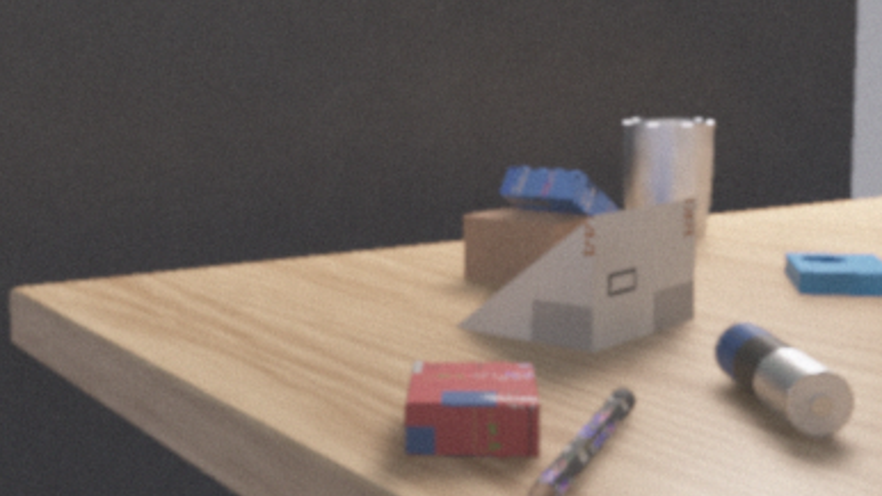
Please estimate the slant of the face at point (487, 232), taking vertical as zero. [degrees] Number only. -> 1
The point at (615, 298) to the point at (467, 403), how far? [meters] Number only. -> 0.158
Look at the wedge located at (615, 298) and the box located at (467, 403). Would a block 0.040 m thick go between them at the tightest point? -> yes
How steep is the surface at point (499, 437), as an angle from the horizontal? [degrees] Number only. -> 90
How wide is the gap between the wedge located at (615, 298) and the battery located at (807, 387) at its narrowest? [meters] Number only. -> 0.056
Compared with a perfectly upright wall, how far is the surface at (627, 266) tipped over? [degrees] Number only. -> 0
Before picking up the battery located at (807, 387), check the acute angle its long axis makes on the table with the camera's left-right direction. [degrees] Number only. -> 84
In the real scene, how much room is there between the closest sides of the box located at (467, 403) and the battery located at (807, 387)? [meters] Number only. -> 0.071
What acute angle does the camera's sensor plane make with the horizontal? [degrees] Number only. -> 81
